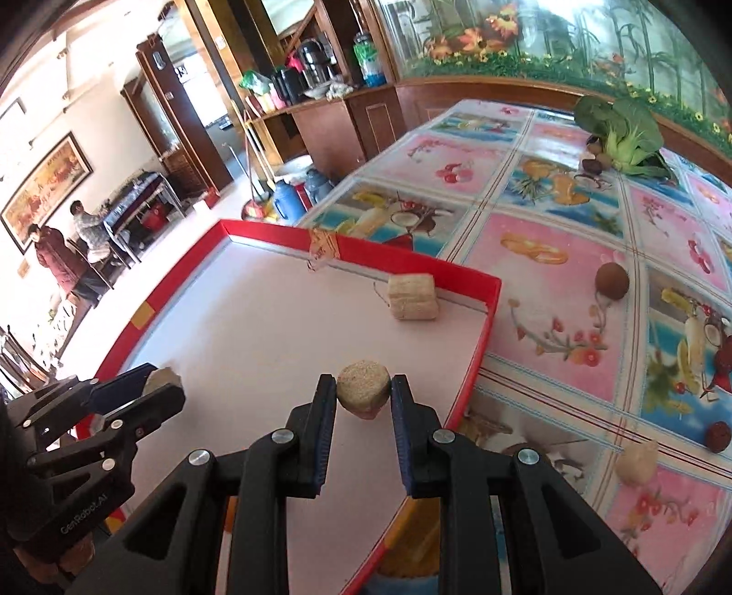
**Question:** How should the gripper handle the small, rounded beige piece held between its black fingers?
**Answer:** The gripper should hold it with gentle, even pressure from both fingers so that it neither slips nor is crushed.

**Question:** How far from the camera would you say the spot at <556, 256> is?
**Answer:** roughly 16.6cm

**Question:** I'd like to know which is nearer the camera: the spot at <195, 224> or the red-rimmed tray at <462, 270>.
**Answer:** the red-rimmed tray at <462, 270>

**Question:** Could you estimate how far the ribbed beige block at <414, 298> is from the camera?
**Answer:** roughly 14.8cm

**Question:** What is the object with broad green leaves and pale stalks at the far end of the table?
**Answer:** A leafy green vegetable

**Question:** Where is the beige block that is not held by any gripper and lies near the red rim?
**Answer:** The beige block is on the white surface of the red-rimmed tray.

**Question:** Distance of the spot at <506, 278> from the lens?
**Answer:** roughly 16.8cm

